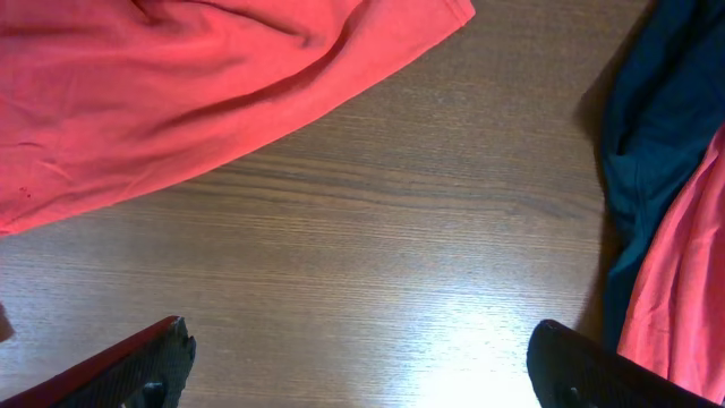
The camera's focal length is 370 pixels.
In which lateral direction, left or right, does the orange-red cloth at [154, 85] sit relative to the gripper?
left
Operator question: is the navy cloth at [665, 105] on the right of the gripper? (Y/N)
Y
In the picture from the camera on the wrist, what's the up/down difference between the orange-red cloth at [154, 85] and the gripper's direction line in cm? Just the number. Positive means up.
3.7
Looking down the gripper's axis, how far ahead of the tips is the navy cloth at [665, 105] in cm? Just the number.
22.3
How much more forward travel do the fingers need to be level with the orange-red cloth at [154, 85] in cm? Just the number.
22.0
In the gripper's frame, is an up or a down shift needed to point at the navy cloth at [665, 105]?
up
